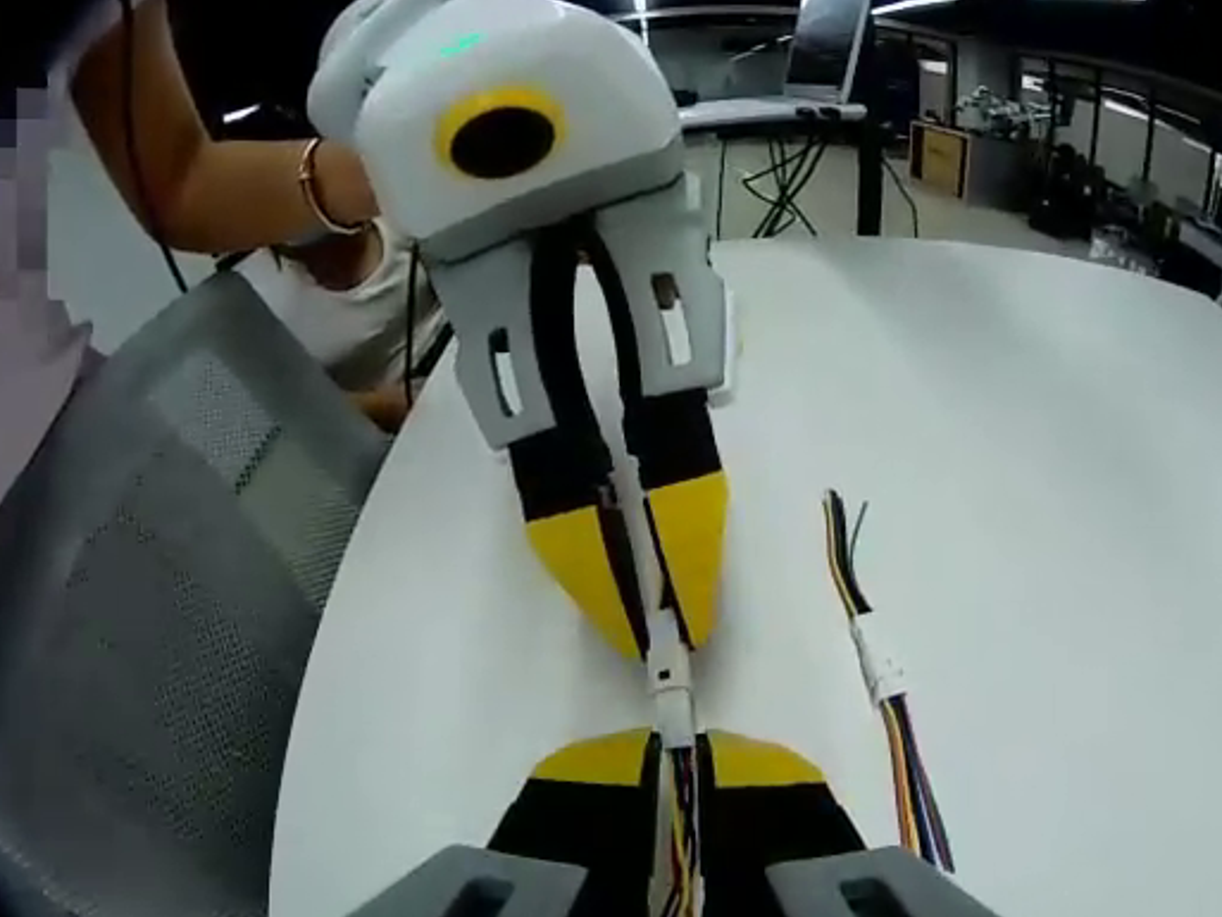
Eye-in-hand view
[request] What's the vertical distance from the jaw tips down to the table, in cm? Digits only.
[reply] 3.4
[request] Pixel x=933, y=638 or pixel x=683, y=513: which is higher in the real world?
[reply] pixel x=683, y=513
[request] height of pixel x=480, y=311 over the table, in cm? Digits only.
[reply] 11.8
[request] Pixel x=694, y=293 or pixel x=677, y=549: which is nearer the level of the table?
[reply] pixel x=677, y=549
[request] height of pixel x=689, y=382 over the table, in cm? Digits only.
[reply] 9.6
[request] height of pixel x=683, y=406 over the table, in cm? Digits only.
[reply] 9.1
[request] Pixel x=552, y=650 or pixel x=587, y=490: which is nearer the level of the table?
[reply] pixel x=552, y=650
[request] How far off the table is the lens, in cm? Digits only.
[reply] 16.6
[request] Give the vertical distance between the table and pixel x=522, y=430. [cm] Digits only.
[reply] 8.9
